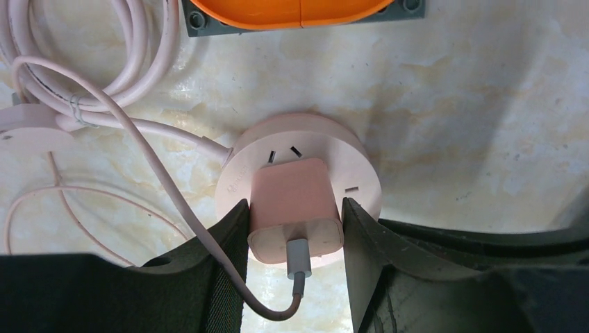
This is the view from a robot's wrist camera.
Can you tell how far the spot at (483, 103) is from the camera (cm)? 17.9
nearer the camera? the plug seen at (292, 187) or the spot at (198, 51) plug seen at (292, 187)
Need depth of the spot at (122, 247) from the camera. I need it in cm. 24.2
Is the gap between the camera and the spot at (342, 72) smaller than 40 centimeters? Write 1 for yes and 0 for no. 1
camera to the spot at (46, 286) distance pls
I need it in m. 0.031
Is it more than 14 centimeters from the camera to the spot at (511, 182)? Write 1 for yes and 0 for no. 1
